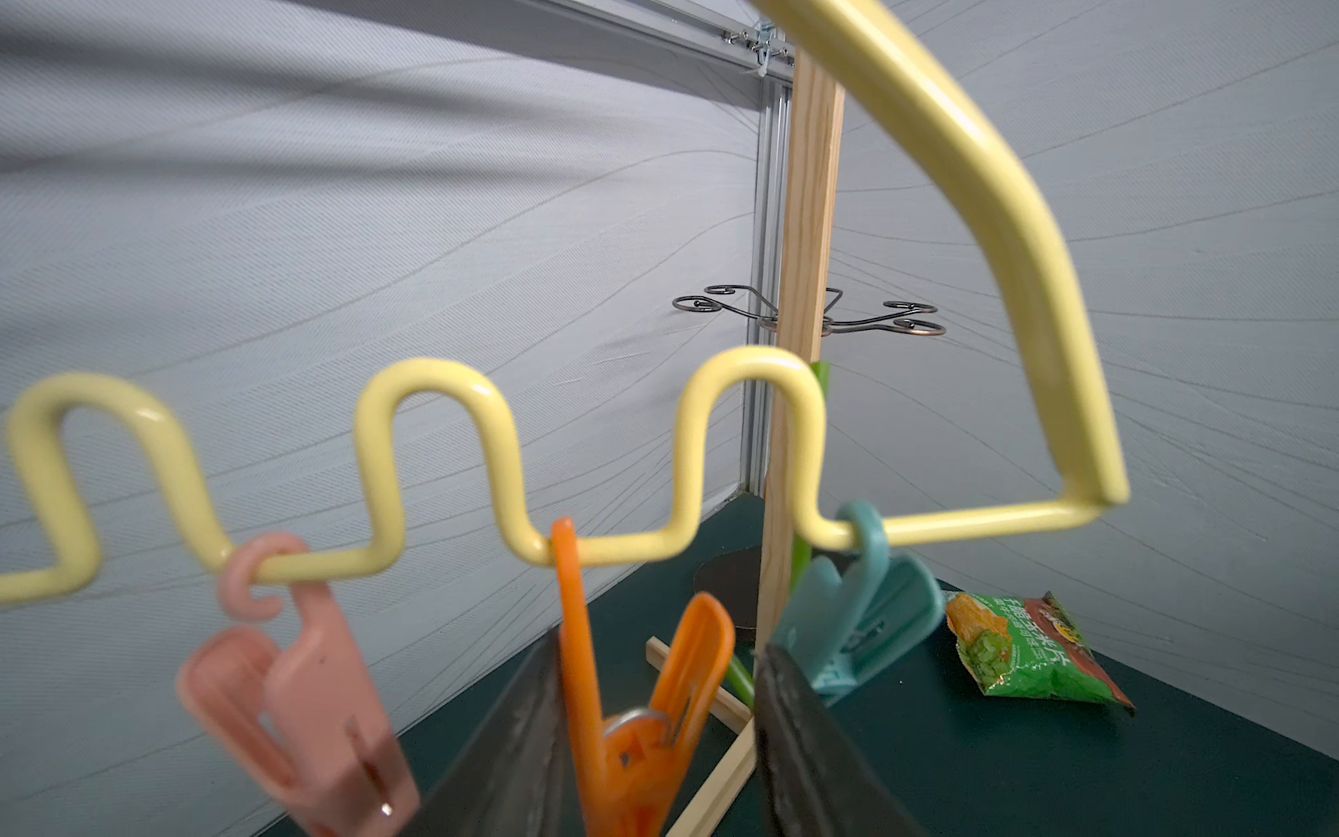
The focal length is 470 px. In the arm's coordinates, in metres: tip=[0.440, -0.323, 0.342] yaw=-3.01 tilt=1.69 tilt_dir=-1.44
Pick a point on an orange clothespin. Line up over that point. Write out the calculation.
Orange clothespin: pixel (637, 726)
Where the gripper would land: (664, 717)
Gap right in the picture ≈ -0.006 m
Gap up in the picture ≈ -0.001 m
Picture right, in the arm's axes = (cos(yaw), sin(yaw)) = (cos(-3.01), sin(-3.01)) = (-0.991, -0.131)
Picture up, in the arm's axes = (-sin(yaw), cos(yaw)) = (0.131, -0.991)
Move = gap right × picture right + gap up × picture up = -0.006 × (-0.991, -0.131) + (-0.001) × (0.131, -0.991) = (0.006, 0.002) m
Goal = tip + move = (0.440, -0.323) + (0.006, 0.002) = (0.446, -0.321) m
Distance to move = √(0.006² + 0.002²) = 0.006 m
Already lined up (within 0.02 m)? 0.006 < 0.02, so yes
